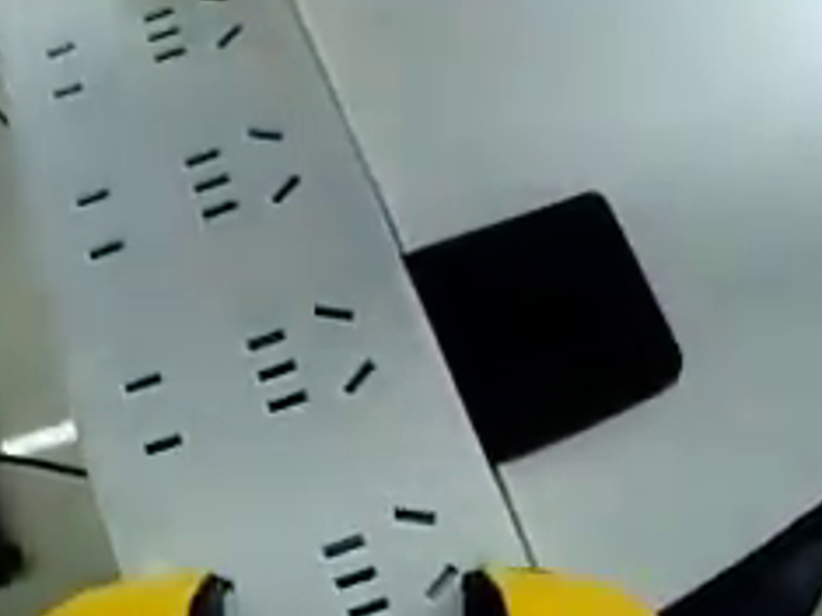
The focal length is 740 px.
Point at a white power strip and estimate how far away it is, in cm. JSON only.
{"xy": [274, 432], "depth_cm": 13.5}
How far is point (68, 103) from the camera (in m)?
0.16
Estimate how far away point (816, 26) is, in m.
0.21
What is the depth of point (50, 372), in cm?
87.7
